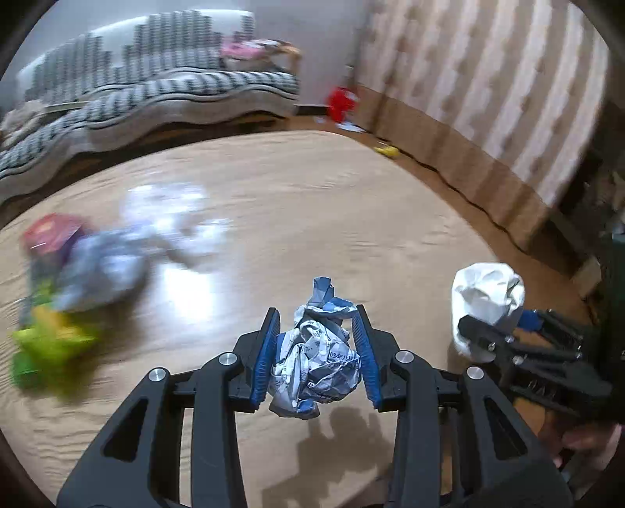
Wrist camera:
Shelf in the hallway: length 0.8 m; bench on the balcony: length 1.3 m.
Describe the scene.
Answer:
A black gripper with blue pads is at a round wooden table, with a crumpled printed wad between its jaws. A second gripper at the right has a crumpled white item, and a blurry pile of colourful crumpled items lies on the left. A striped sofa and a patterned curtain are in the background.
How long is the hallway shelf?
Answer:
0.8 m
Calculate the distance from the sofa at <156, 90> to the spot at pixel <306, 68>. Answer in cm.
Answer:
about 148.1 centimetres
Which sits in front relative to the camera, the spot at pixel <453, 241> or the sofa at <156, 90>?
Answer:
the spot at pixel <453, 241>
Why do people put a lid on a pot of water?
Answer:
A lid traps heat so the water boils faster.
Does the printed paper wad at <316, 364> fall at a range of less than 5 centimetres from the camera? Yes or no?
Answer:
no
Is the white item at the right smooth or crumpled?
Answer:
The white item at the right is crumpled.
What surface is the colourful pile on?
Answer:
It is on a round, light wooden table.
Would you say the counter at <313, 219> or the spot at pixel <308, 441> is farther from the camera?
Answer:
the counter at <313, 219>
